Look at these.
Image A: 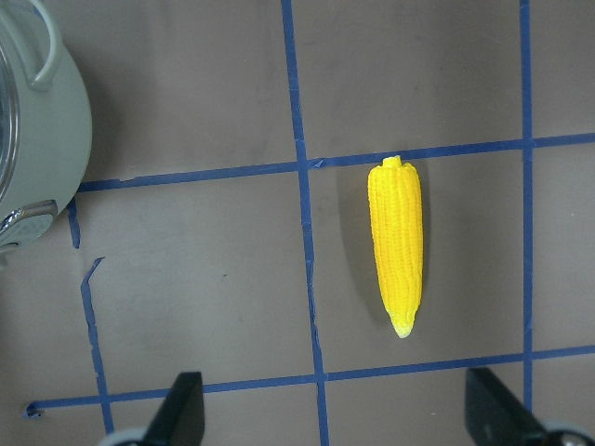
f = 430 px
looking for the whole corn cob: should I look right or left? right
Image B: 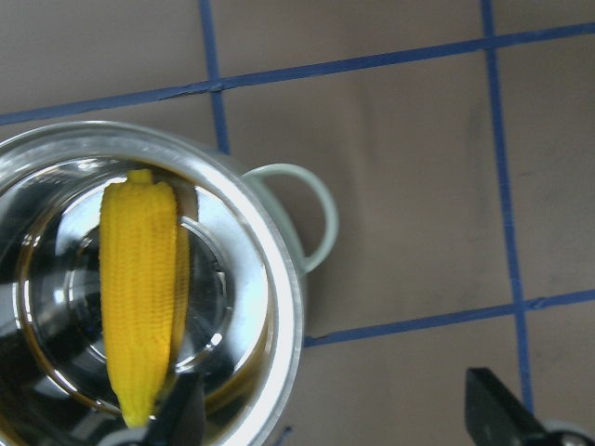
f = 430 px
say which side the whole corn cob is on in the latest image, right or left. left
